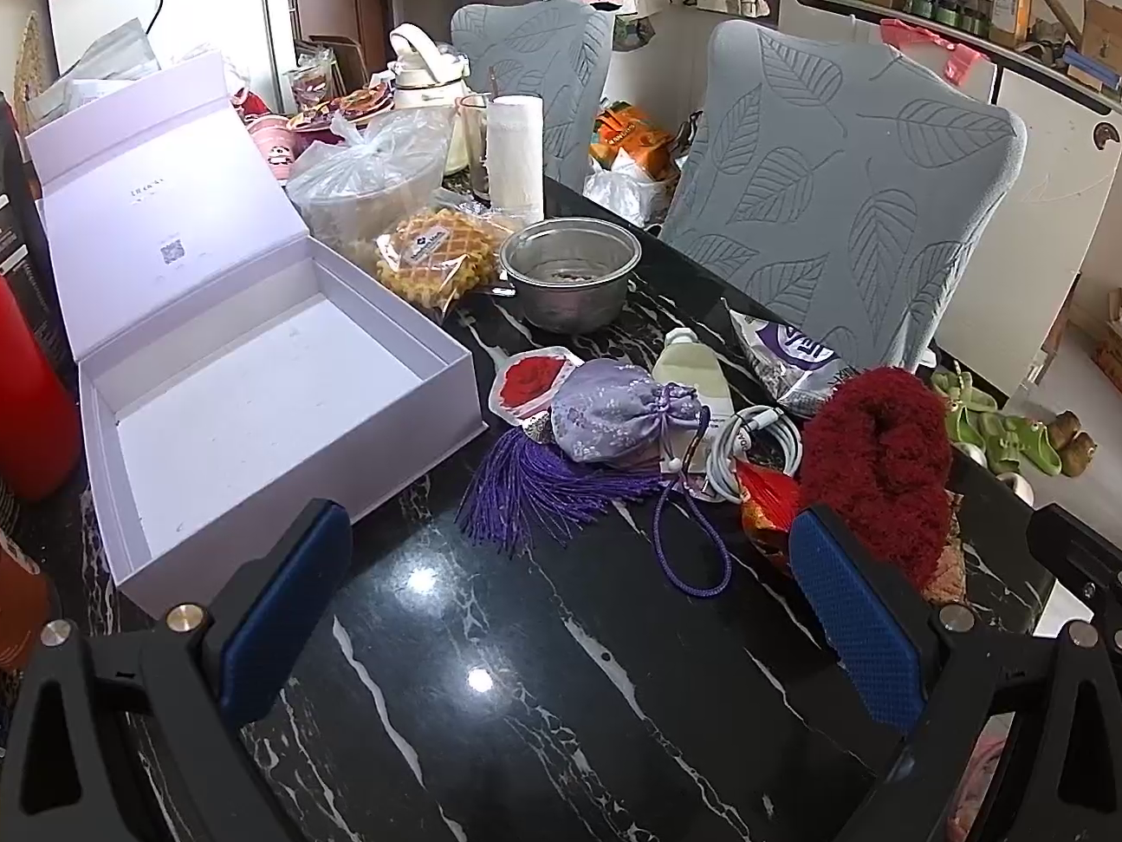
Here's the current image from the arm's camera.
Tap the purple pouch at <612, 414> on its right side, camera view. Does the purple pouch at <612, 414> end up farther or closer, relative to the silver-purple packet at <795, 367>? farther
Which edge of the photo, right or left, is the silver-purple packet at <795, 367> nearer to? right
Suppose a robot drags the white box at <252, 378> a little to the right. Relative to the image, is that toward the centre or away from the centre? toward the centre
Would a gripper entering from the left border of the photo reach the white box at <252, 378> sooner than one entering from the right border? yes
